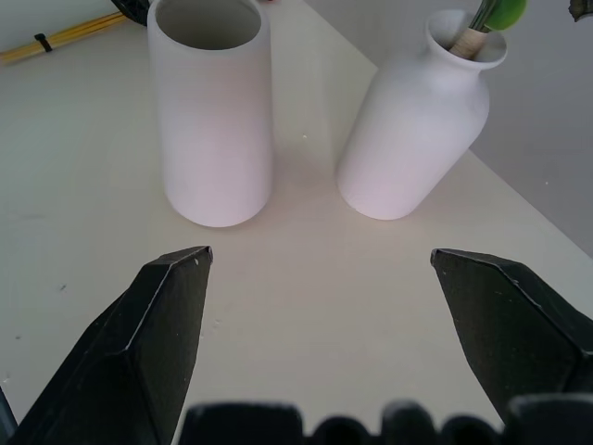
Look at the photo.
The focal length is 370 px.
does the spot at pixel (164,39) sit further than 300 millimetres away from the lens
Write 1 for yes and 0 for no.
0
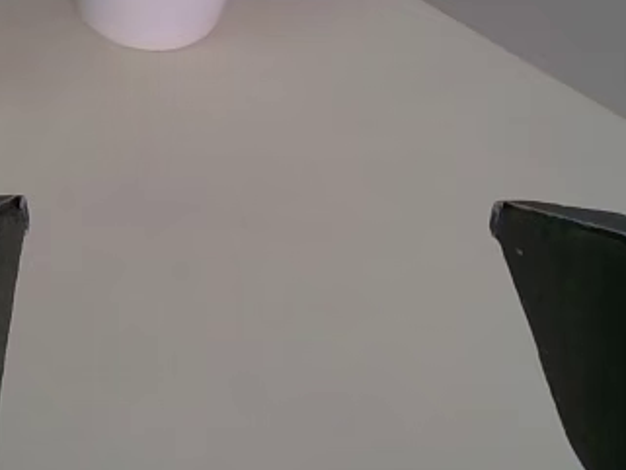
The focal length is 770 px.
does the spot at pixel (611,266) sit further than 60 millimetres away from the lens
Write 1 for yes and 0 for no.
1
